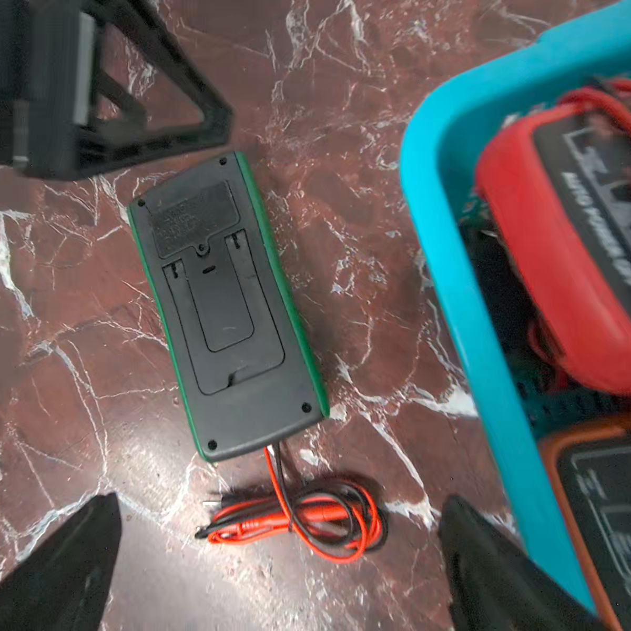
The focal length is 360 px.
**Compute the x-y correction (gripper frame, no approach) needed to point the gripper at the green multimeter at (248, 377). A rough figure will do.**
Move 2 cm to the left and 3 cm down.

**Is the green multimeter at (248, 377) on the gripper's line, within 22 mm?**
No.

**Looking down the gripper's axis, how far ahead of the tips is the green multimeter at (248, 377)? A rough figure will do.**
10 cm in the pointing direction.

